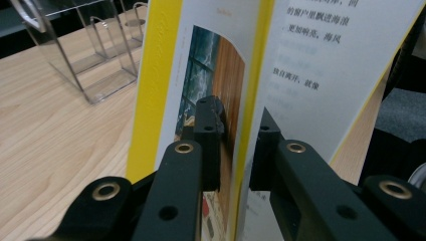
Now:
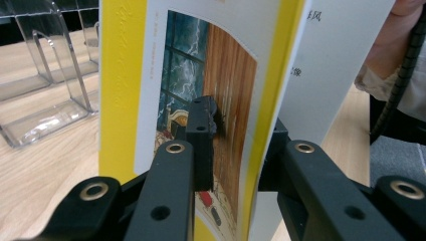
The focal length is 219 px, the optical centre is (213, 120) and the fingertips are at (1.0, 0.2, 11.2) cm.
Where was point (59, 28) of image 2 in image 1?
[111, 12]
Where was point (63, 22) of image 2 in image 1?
[114, 6]
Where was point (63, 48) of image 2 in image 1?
[115, 28]
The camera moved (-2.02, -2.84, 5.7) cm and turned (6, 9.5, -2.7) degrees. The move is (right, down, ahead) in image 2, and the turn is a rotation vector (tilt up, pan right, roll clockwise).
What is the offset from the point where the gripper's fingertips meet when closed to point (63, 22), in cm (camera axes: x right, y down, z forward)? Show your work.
In image 1: (114, 6)
Lens distortion: small
With the camera's turn undone = (114, 6) rotated by (-6, -9.5, 2.7) degrees = (78, 20)
Disparity in x = 78 - 63 = 15 px
Pixels from centre = 78 - 213 = -135 px
Depth = (focal length * move right - pixels from centre * move ahead) / disparity = (219 * (-2.02) - (-135) * 5.7) / 15 = (-442.38 - (-769.5)) / 15 = 327.12 / 15 = 21.8 cm
Right of the camera ≈ -15.0 cm
Down from the camera ≈ -10.0 cm
From the fingertips = (right, down, depth) - fingertips = (-15.0, -10.0, 21.8) - (1.0, 0.2, 11.2) = (-16.0, -10.2, 10.6) cm
Between the fingers? no
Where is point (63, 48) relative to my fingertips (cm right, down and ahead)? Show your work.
In image 1: (115, 28)
Lens distortion: small
With the camera's turn undone = (115, 28) rotated by (-6, -9.5, 2.7) degrees = (77, 41)
Disparity in x = 77 - 63 = 14 px
Pixels from centre = 77 - 213 = -136 px
Depth = (focal length * move right - pixels from centre * move ahead) / disparity = (219 * (-2.02) - (-136) * 5.7) / 14 = (-442.38 - (-775.2)) / 14 = 332.82 / 14 = 23.8 cm
Right of the camera = (x - centre x) * depth / focal length = (63 - 213) * 23.8 / 219 = -16.3 cm
Down from the camera = (y - centre y) * depth / focal length = (48 - 120) * 23.8 / 219 = -7.8 cm
From the fingertips = (right, down, depth) - fingertips = (-16.3, -7.8, 23.8) - (1.0, 0.2, 11.2) = (-17.3, -8.0, 12.6) cm
Between the fingers? no
